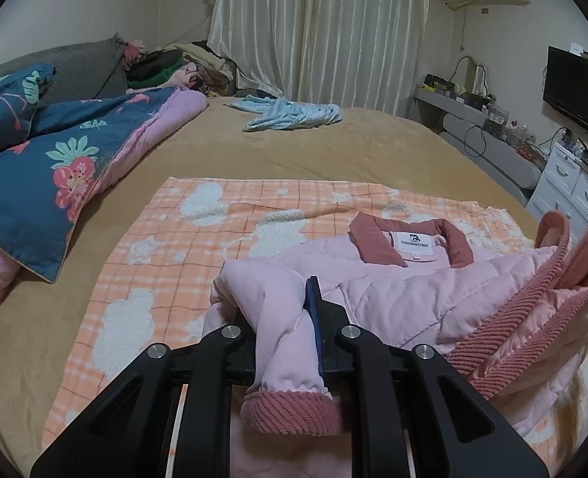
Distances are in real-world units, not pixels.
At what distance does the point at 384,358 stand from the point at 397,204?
18.60 inches

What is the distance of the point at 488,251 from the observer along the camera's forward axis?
0.38 meters

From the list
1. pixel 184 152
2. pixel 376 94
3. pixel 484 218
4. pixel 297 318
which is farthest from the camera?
pixel 376 94

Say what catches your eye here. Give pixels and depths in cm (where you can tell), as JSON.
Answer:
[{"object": "bed", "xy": [290, 151], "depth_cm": 68.4}, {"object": "pink quilted jacket", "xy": [400, 292]}, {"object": "orange checked blanket", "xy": [164, 253], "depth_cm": 34.7}]

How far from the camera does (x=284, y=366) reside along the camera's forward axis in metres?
0.07

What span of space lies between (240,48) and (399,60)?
1.66 m

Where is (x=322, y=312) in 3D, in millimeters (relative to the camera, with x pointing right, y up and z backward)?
(11, -29, -92)

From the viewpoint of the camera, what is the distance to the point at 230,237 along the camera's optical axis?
1.265 feet

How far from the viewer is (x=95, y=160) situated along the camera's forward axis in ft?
1.23

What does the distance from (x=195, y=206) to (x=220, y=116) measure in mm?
739

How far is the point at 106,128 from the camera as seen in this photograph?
0.44m

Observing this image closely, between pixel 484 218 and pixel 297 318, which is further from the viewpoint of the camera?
pixel 484 218

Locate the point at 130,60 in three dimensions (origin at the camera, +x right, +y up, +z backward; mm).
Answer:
(-1190, 1277, -1078)

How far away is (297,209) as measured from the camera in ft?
1.49

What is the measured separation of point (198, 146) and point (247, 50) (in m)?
1.91

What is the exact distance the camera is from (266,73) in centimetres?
199.3

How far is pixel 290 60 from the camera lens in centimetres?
190.3

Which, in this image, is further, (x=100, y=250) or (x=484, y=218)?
(x=484, y=218)
